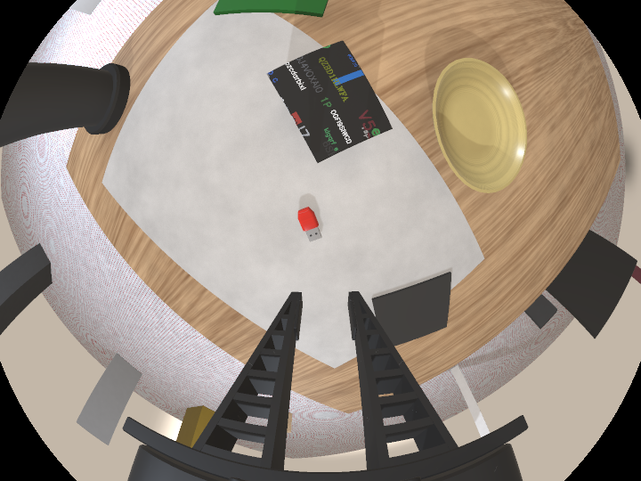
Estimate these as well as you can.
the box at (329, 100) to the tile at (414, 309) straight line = 25 cm
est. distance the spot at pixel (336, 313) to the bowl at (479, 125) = 27 cm
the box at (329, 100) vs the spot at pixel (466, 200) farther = the spot at pixel (466, 200)
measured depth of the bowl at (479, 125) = 15 cm
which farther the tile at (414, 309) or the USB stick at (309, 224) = the tile
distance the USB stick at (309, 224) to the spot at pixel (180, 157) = 15 cm
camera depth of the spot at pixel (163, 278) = 22 cm
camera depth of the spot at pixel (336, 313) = 24 cm
